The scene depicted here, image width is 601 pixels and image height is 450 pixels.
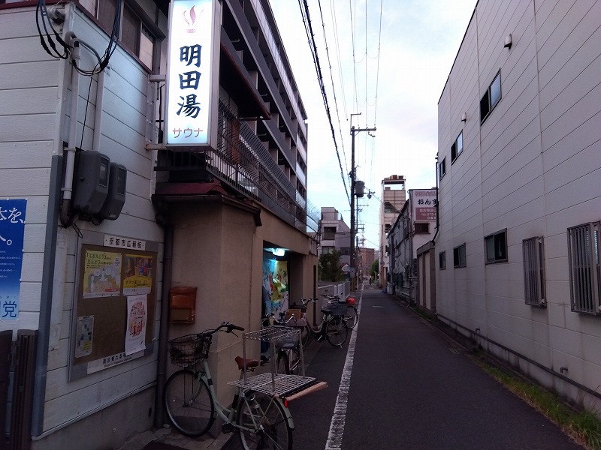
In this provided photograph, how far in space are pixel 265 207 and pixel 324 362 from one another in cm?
402

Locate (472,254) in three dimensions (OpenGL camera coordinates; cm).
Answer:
(469, -81, -1214)

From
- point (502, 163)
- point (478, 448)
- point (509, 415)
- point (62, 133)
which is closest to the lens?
point (62, 133)

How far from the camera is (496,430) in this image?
5.32 meters

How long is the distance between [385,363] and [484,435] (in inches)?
161

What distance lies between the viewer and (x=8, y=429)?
3486 millimetres

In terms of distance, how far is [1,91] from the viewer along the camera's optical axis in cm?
398

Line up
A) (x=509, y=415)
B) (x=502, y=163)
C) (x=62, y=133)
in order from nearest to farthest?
1. (x=62, y=133)
2. (x=509, y=415)
3. (x=502, y=163)

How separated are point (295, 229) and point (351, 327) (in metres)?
4.84

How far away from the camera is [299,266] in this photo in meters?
11.8

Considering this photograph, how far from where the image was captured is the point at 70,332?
3852 millimetres

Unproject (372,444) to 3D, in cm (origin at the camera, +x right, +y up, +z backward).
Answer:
(79, -242, -492)

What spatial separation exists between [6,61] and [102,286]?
86.8 inches

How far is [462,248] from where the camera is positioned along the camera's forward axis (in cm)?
1367

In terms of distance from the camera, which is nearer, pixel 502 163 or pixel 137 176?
pixel 137 176

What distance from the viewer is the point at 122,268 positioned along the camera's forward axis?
15.1 ft

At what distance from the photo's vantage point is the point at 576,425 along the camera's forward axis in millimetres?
5082

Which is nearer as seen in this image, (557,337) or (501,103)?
(557,337)

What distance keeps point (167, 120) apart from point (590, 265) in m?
5.23

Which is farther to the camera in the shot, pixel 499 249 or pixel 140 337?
pixel 499 249

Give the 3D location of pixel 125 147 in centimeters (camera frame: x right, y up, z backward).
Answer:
(-187, 83, -477)

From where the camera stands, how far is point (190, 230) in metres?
5.52

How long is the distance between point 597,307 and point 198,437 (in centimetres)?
477
